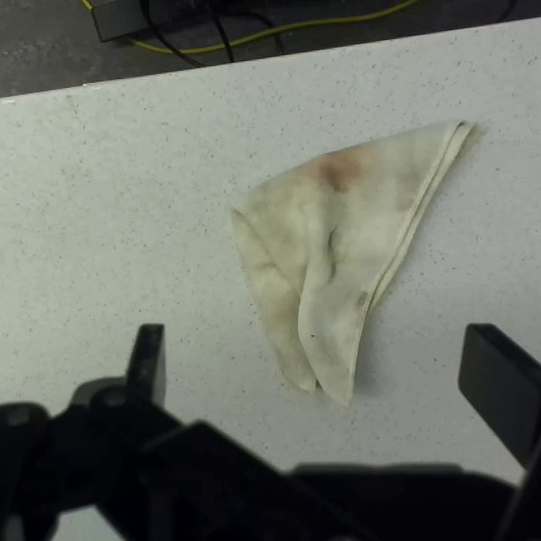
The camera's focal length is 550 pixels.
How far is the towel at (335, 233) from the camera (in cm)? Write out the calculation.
Physical size: about 14.5 cm
Edges: (248, 194), (400, 262)
Size in the image = sqrt((400 - 248)^2 + (262 - 194)^2) = 167 px
Distance = focal length * physical size / size in the image = 550 * 14.5 / 167 = 47.8 cm
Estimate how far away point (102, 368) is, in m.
0.515
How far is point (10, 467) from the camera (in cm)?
9.4
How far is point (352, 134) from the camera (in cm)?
45.7
